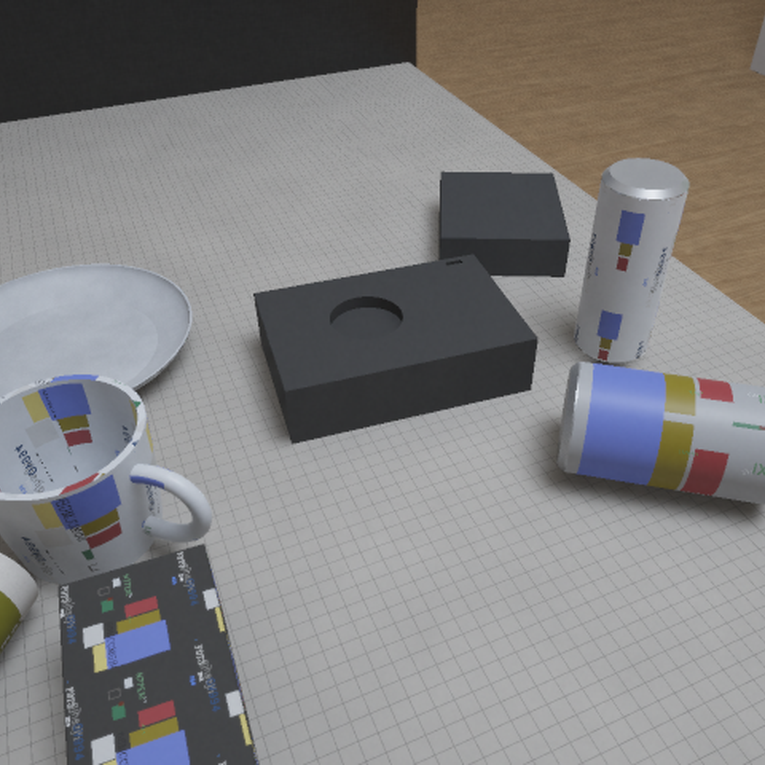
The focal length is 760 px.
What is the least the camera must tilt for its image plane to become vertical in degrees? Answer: 40
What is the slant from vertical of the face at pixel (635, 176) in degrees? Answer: 90
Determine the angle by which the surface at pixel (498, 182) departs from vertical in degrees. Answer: 90
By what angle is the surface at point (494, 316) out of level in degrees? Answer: 0
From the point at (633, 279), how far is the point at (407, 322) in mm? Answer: 149
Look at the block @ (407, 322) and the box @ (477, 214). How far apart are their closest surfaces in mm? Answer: 40
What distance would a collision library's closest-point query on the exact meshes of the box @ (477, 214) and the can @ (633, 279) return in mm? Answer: 66
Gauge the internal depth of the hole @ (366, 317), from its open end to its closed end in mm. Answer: 9
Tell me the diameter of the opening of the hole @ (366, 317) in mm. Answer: 49
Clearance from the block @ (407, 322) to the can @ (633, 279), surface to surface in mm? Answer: 50
